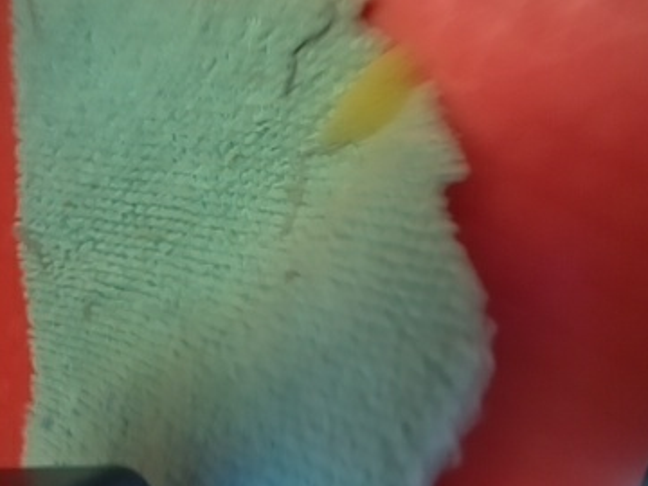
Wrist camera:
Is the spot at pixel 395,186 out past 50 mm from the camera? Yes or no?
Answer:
yes
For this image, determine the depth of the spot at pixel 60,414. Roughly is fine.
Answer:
113 mm
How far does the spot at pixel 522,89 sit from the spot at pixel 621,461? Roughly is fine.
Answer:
61 mm
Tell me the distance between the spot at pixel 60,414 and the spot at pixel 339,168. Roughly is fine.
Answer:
72 mm
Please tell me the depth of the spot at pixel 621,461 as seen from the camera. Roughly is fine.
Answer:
89 mm
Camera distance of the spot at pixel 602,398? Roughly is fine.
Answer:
88 mm
